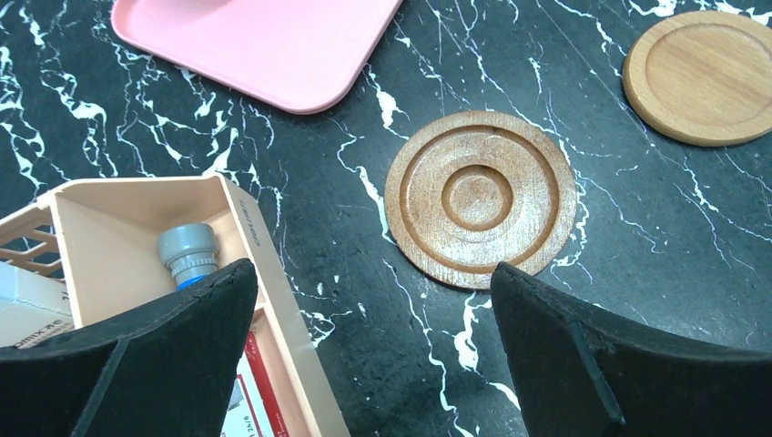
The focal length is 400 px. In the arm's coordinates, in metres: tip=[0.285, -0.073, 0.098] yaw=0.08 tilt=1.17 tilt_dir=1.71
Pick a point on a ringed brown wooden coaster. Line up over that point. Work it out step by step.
Ringed brown wooden coaster: pixel (481, 190)
Spot straight below the gripper: (395, 294)
Gap right in the picture ≈ 0.053 m
Gap up in the picture ≈ 0.060 m
Picture right, in the arm's axes = (cos(yaw), sin(yaw)) = (cos(0.08), sin(0.08)) = (0.997, 0.080)
Picture up, in the arm's axes = (-sin(yaw), cos(yaw)) = (-0.080, 0.997)
Move = gap right · picture right + gap up · picture up = 0.053 · (0.997, 0.080) + 0.060 · (-0.080, 0.997) = (0.048, 0.064) m
Target = tip + move = (0.285, -0.073) + (0.048, 0.064) = (0.333, -0.009) m
Distance to move = √(0.048² + 0.064²) = 0.080 m
Lined up to begin with (within 0.02 m)? 0.080 ≥ 0.02, so no
